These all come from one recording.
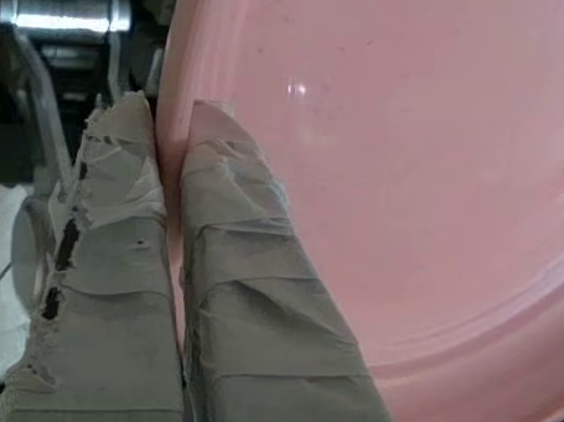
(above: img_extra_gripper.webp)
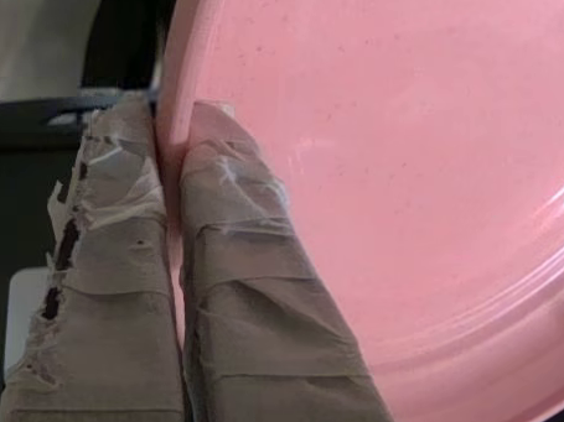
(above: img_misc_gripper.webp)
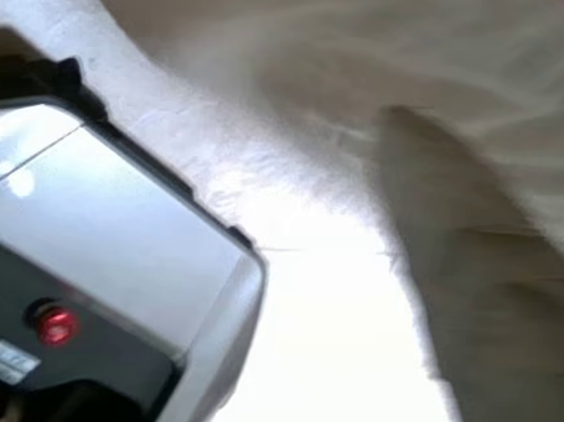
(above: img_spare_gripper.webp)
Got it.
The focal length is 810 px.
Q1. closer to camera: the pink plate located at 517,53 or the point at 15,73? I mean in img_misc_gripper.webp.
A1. pink plate located at 517,53

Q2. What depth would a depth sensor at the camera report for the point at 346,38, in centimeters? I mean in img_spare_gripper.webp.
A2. 31.1

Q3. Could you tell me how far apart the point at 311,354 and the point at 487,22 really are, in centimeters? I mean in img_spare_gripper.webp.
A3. 93.8

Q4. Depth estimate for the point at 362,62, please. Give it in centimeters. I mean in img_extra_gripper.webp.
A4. 16.5

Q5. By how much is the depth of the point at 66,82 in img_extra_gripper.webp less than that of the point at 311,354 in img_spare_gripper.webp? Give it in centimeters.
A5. 25.3

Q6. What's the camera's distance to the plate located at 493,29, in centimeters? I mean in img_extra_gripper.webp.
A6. 18.3

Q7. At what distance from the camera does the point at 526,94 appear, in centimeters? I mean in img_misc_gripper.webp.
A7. 21.0

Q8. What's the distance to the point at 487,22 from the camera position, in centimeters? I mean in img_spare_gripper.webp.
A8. 28.0

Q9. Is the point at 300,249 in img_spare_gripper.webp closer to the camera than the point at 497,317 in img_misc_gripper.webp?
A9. nope

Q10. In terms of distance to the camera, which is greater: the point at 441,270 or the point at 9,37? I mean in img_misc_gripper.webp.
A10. point at 9,37

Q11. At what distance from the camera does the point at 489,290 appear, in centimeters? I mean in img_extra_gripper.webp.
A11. 21.2

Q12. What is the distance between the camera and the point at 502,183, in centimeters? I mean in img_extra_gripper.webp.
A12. 20.5

